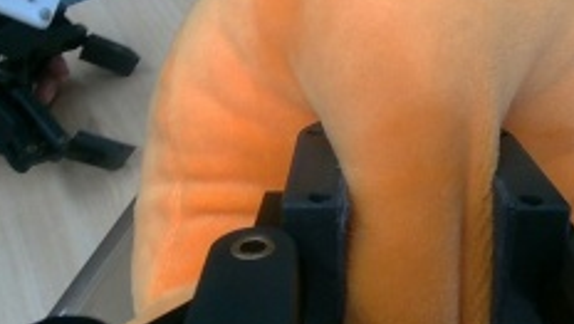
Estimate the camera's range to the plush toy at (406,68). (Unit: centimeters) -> 7.8 cm
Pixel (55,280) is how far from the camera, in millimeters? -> 349 mm
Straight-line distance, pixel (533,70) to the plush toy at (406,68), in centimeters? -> 2.9 cm
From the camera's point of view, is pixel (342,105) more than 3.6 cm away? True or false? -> True
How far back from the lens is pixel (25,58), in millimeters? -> 357 mm
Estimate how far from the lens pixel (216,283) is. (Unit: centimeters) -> 6.6 cm
